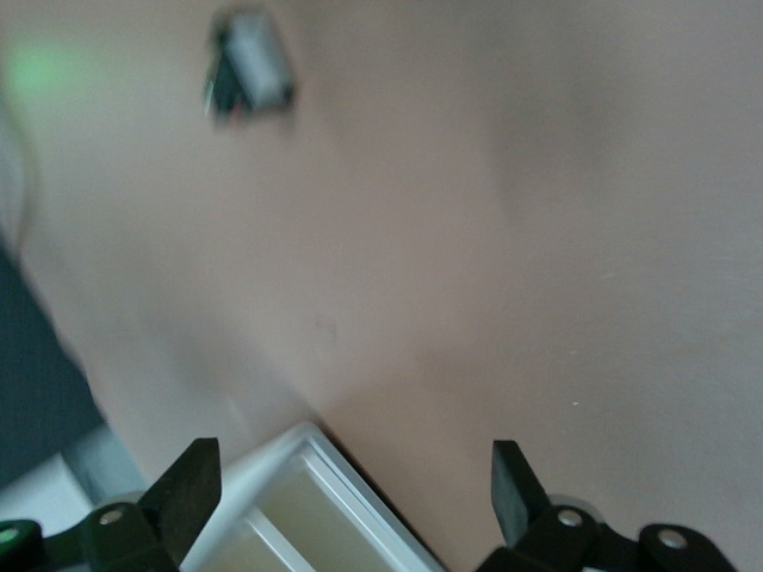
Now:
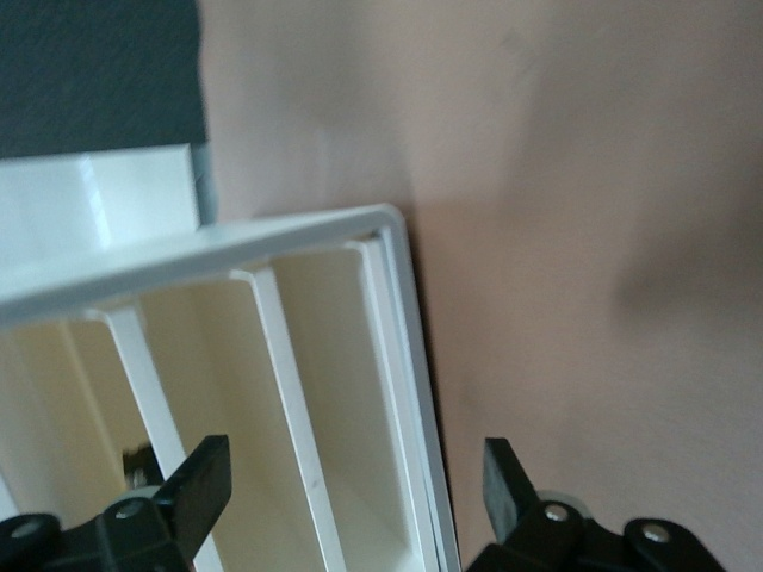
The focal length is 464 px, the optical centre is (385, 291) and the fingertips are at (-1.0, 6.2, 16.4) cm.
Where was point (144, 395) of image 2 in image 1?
out of view
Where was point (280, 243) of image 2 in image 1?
[255, 489]
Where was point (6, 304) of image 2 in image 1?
out of view
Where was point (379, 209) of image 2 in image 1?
[298, 427]
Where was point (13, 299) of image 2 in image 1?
out of view
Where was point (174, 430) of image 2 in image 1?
out of view
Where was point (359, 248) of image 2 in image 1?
[299, 458]
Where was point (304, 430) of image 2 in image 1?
out of view
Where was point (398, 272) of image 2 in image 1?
[332, 459]
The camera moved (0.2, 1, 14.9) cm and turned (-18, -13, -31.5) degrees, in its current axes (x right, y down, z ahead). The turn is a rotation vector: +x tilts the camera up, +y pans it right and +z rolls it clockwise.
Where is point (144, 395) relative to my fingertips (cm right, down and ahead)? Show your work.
In image 1: out of view, so can't triangulate
Estimated depth ≈ 21.4 cm
Right of the camera = (x - centre x) · depth / focal length = (144 - 385) · 21.4 / 464 = -11.1 cm
Down from the camera = (y - centre y) · depth / focal length = (395 - 291) · 21.4 / 464 = 4.8 cm
From the fingertips = (right, down, depth) - fingertips = (-11.1, 4.8, 21.4) - (-1.0, 6.2, 16.4) = (-10.1, -1.4, 5.0) cm
Between the fingers? no
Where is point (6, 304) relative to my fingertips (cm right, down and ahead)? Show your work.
In image 1: out of view, so can't triangulate
Estimated depth ≈ 17.8 cm
Right of the camera ≈ -14.7 cm
Down from the camera ≈ 0.5 cm
From the fingertips = (right, down, depth) - fingertips = (-14.7, 0.5, 17.8) - (-1.0, 6.2, 16.4) = (-13.7, -5.7, 1.4) cm
Between the fingers? no
